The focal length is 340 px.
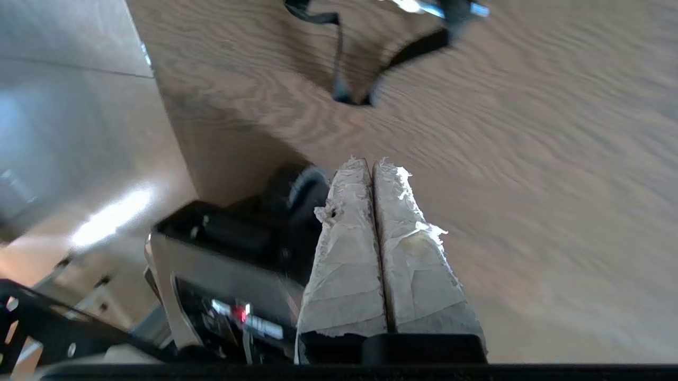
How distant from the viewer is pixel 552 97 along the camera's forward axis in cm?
38.3

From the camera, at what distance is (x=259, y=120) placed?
607 millimetres

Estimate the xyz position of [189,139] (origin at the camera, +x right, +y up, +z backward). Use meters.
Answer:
(-0.325, 0.114, -0.732)

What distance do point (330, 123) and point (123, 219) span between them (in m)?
0.979

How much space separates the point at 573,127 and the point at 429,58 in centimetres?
18.6

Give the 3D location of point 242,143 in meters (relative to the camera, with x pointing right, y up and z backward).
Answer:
(-0.190, 0.096, -0.662)

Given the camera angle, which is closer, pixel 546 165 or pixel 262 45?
pixel 546 165

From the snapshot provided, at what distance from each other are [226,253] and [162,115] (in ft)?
1.476

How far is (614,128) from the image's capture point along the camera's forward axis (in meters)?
0.374

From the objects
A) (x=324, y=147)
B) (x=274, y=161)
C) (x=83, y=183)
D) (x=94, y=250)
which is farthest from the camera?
(x=94, y=250)

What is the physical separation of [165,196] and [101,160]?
0.232m

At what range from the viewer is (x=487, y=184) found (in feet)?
1.585

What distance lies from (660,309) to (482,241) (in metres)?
0.246

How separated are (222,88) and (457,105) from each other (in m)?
0.401

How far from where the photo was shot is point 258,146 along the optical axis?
64.8 centimetres

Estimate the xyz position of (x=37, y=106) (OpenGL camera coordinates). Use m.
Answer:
(-0.858, 0.245, -0.956)

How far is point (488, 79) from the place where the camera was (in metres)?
0.402

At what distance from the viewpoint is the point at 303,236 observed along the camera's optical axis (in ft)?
1.464

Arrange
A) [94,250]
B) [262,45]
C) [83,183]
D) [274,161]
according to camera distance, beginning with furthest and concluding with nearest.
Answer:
[94,250] > [83,183] > [274,161] > [262,45]

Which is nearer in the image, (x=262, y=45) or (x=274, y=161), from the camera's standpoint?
(x=262, y=45)

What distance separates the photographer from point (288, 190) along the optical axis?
20.45 inches

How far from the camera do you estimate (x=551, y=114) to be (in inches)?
15.48
